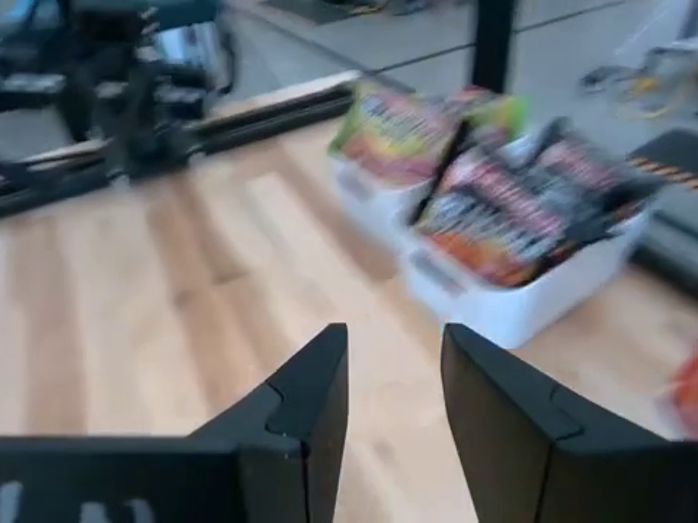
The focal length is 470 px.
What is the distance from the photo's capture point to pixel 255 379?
1.319 ft

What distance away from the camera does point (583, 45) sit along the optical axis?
3.25 metres

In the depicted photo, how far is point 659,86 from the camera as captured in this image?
2.71 meters

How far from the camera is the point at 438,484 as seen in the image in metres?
0.33

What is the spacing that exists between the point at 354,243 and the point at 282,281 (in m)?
0.10

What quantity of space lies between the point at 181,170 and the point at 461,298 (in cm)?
49.3

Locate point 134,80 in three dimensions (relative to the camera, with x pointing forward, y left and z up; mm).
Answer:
(495, 227, 192)

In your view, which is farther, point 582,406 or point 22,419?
point 22,419

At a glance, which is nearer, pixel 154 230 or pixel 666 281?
pixel 666 281

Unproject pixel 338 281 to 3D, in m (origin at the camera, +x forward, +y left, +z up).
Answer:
(0.495, 0.011, -0.021)

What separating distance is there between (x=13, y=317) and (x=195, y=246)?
194 millimetres

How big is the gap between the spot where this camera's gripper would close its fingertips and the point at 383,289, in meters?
0.37

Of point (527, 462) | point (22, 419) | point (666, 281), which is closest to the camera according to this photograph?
point (527, 462)

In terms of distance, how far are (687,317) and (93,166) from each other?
0.72 m

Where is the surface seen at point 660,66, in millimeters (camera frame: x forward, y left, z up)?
(2915, -1967, 1234)

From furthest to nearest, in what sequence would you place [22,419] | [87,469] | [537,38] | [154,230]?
[537,38] → [154,230] → [22,419] → [87,469]

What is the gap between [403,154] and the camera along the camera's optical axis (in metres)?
0.49

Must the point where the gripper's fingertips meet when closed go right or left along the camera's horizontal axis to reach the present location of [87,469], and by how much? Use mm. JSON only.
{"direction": "left", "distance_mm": 31}

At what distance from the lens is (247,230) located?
572mm

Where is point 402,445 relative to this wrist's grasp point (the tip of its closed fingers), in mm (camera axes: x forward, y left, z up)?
(240, -28, -119)

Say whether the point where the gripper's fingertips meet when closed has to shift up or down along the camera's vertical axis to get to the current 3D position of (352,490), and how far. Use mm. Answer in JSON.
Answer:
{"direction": "down", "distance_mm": 141}

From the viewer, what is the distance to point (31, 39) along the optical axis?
0.47 metres

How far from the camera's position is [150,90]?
0.51 metres

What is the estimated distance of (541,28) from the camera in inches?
140.18

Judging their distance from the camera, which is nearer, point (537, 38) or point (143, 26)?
point (143, 26)

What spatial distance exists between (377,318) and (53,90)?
1.281 feet

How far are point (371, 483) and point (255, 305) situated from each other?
0.698ft
